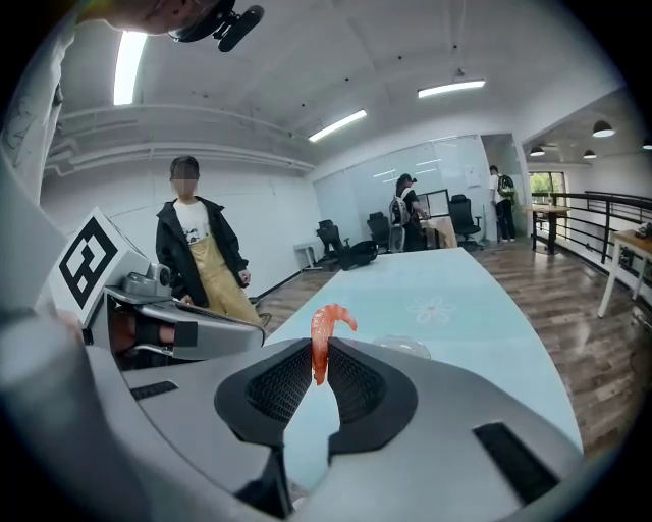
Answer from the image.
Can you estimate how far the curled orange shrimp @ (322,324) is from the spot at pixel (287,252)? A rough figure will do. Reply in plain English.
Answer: The spot at pixel (287,252) and the curled orange shrimp @ (322,324) sit about 344 centimeters from each other.
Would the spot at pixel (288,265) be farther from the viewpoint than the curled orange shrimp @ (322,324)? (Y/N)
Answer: Y
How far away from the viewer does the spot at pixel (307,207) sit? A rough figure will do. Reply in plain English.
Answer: Relative to the camera, the spot at pixel (307,207) sits at a depth of 394 centimeters.
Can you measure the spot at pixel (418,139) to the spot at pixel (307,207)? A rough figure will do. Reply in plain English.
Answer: The distance of the spot at pixel (418,139) from the spot at pixel (307,207) is about 315 centimeters.
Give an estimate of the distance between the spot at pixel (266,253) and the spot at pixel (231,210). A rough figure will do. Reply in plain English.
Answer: The estimated distance from the spot at pixel (231,210) to the spot at pixel (266,253) is 106 centimeters.
